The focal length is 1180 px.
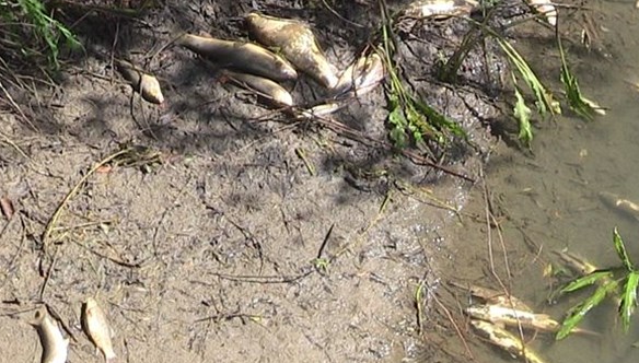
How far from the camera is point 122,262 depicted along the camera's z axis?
368 centimetres

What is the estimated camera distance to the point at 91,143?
381cm

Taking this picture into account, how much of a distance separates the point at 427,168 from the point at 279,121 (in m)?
0.51

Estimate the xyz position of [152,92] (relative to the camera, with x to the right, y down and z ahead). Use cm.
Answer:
(-53, -29, 383)

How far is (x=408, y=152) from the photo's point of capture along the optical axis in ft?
12.8

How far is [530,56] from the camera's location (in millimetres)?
4089

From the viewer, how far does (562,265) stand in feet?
12.4

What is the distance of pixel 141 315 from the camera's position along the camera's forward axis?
364 cm

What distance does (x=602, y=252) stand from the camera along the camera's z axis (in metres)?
3.80

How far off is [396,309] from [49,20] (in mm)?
1385

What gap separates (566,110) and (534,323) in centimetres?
77

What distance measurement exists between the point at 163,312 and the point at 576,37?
1.71 meters

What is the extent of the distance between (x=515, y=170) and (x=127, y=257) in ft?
4.23

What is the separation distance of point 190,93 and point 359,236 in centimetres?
72

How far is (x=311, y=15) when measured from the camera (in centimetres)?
398

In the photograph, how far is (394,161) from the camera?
3886 millimetres

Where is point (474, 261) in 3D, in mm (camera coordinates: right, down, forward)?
(501, 261, 3799)

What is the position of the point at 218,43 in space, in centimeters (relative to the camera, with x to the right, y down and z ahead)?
(-33, -45, 389)
